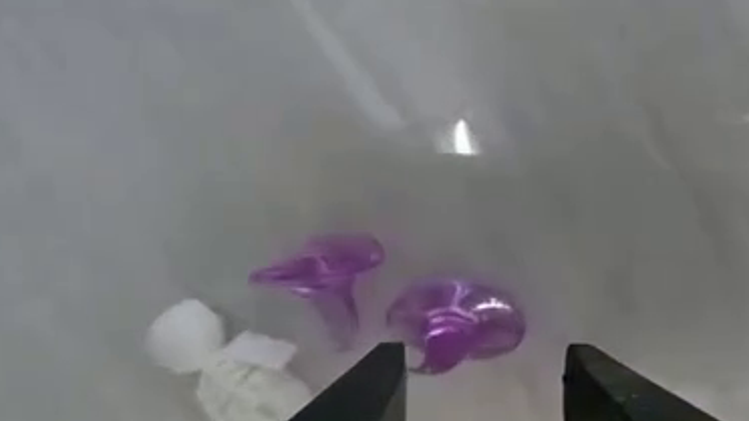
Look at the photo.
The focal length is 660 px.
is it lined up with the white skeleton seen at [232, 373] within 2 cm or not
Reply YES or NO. NO.
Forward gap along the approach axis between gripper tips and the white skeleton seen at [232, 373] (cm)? 1.1 cm forward.
